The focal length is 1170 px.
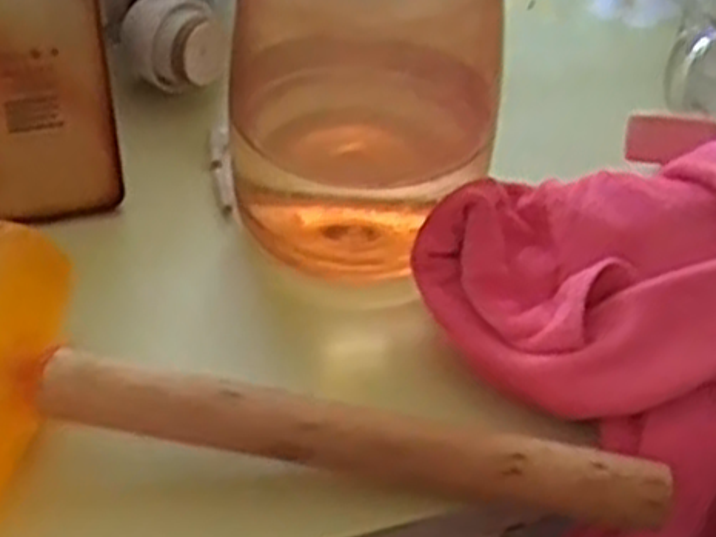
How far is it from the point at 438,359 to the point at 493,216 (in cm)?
6.8

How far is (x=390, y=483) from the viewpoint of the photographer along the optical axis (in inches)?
18.10

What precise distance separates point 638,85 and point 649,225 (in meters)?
0.271

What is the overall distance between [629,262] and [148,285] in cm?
24.1

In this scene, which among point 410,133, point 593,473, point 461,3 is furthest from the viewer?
point 410,133

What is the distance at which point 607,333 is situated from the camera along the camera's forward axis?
47.5 cm

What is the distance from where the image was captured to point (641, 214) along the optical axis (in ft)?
1.656

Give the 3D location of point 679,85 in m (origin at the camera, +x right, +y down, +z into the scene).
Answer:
(0.167, -0.095, 0.609)

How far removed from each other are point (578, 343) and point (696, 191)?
3.37 inches

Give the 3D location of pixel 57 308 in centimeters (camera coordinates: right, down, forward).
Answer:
(-12.3, 1.6, 47.7)

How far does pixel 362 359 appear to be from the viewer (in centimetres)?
52.4

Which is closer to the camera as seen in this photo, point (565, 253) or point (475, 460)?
point (475, 460)

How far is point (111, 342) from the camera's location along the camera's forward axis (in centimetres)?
59.3

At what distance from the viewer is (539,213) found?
0.539m

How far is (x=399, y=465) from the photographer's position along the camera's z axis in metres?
0.456

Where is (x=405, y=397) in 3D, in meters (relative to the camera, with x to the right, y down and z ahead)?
(0.021, 0.056, 0.511)

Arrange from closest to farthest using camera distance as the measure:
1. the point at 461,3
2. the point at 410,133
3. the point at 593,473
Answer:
the point at 593,473
the point at 461,3
the point at 410,133

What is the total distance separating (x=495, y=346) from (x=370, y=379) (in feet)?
0.186

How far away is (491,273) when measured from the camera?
527mm

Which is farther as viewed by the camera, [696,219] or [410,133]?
[410,133]

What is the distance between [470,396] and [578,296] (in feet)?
0.209

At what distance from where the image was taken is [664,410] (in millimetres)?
492

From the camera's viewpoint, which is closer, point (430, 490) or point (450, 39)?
point (430, 490)
